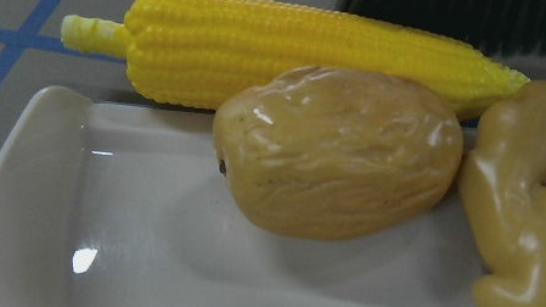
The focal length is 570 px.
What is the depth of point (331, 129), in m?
0.190
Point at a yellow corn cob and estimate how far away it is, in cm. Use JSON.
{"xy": [195, 48], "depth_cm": 22.5}
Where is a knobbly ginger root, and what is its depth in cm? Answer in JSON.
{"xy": [538, 244], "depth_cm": 19.4}
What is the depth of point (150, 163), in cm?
24.2
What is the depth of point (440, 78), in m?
0.227
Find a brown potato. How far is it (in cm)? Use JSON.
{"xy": [330, 152], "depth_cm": 18.7}
